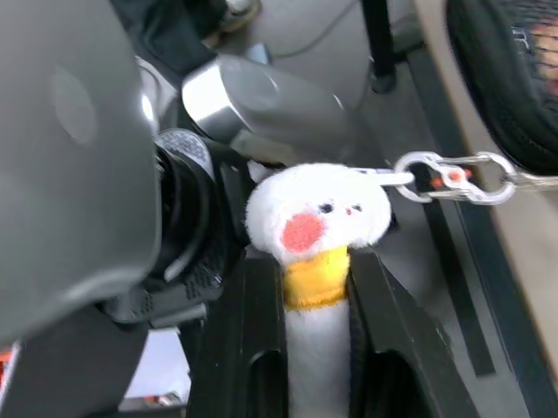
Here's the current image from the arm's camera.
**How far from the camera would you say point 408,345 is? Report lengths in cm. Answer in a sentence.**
Point 408,345 sits about 6.3 centimetres away.

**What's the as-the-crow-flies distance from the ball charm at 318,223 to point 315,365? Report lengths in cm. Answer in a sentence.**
I'd say 2.8 centimetres.

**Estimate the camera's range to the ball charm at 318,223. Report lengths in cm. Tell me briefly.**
Maybe 7.9 centimetres.

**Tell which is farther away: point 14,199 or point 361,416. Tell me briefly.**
Looks like point 14,199.

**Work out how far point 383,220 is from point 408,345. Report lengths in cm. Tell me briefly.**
About 3.7 centimetres apart.

